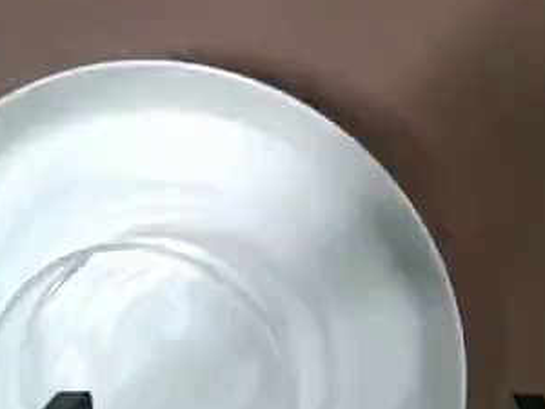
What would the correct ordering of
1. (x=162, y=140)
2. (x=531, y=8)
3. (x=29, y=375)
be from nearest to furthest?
(x=531, y=8) → (x=162, y=140) → (x=29, y=375)

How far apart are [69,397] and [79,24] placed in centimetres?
12.8

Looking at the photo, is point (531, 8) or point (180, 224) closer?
point (531, 8)

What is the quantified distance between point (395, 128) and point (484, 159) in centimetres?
2.8

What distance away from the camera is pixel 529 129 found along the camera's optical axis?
0.202 meters

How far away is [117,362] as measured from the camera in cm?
23.5

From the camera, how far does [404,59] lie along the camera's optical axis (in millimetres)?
207

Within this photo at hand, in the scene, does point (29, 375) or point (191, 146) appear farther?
point (29, 375)

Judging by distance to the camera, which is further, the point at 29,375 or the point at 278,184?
the point at 29,375

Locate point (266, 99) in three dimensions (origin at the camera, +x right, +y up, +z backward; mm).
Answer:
(-1, 30, -204)

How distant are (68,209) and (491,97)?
0.446ft

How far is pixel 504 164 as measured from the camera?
205 millimetres

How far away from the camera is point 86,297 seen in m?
0.234

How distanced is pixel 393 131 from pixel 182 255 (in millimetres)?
76

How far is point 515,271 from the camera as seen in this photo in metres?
0.209

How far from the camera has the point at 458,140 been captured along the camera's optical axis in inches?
8.15

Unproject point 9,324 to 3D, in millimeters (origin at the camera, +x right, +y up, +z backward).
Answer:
(-85, -39, -240)

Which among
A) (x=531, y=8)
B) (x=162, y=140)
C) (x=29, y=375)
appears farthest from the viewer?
(x=29, y=375)

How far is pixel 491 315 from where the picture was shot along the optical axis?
0.697 feet

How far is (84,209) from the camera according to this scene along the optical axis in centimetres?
22.9

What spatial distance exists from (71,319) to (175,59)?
90 mm

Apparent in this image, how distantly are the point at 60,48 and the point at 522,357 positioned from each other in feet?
0.569

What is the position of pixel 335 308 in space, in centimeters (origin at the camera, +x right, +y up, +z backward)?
(1.9, -3.1, -21.5)
